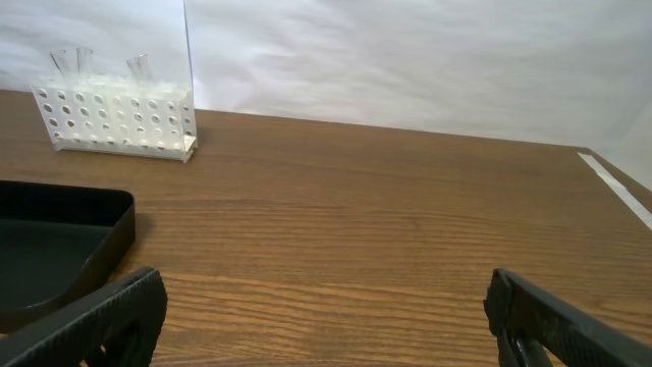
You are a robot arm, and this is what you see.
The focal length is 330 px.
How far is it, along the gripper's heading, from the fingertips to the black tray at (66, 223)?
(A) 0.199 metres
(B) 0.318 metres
(A) 0.199 metres
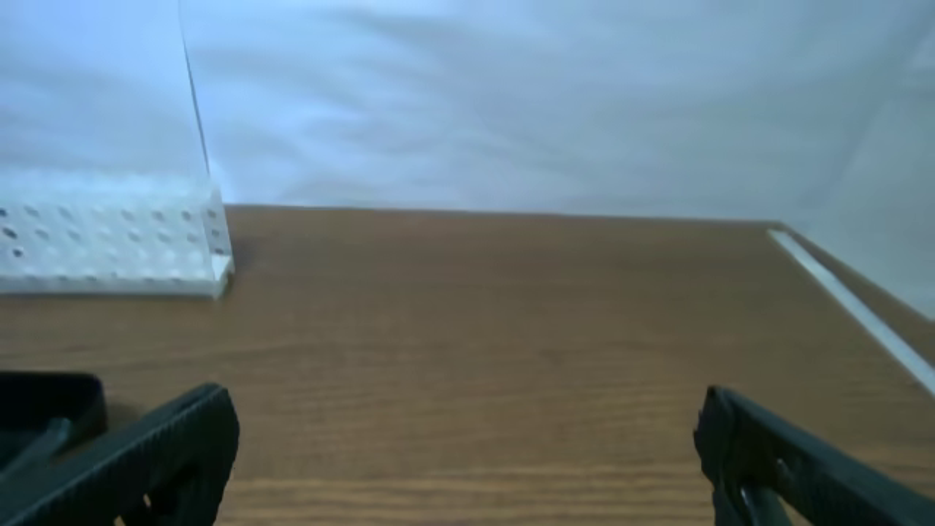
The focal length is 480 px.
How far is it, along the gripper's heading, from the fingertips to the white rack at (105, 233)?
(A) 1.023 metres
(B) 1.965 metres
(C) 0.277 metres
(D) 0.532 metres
(C) 0.277 metres
